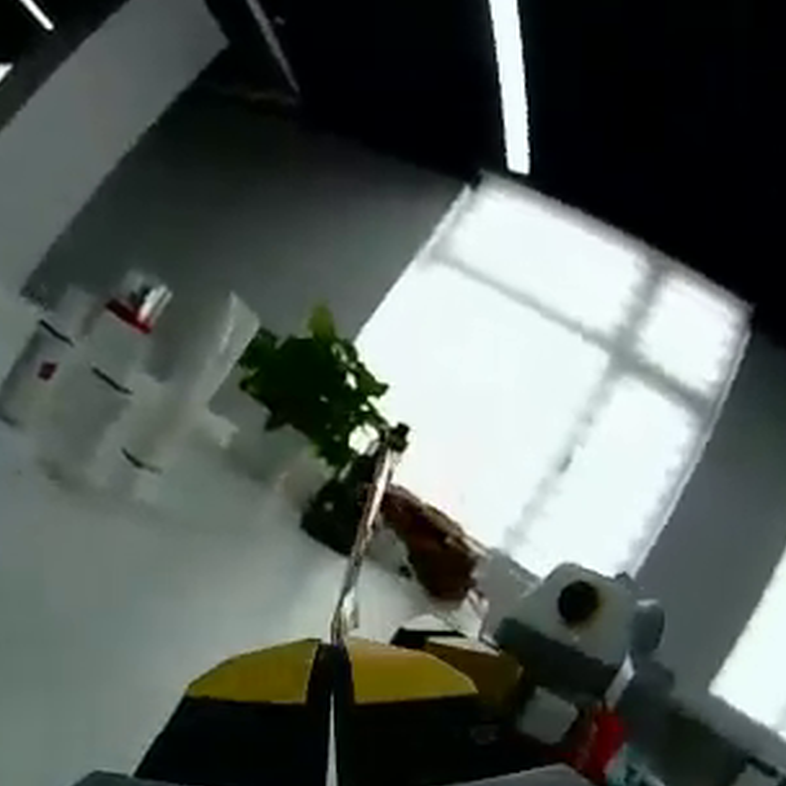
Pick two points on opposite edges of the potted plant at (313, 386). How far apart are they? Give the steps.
True size ~ 27.7 cm
Opposite edges: (306, 331), (323, 464)
Size in the image = sqrt((323 - 306)**2 + (464 - 331)**2) = 134 px
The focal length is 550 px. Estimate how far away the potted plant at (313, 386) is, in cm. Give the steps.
Distance = focal length * true size / size in the image = 550 * 27.7 / 134 = 113.7 cm
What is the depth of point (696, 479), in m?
1.998
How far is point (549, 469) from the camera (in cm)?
225.5
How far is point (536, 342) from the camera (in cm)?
245.2
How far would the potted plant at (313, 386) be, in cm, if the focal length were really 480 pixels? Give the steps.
Distance = focal length * true size / size in the image = 480 * 27.7 / 134 = 99.2 cm
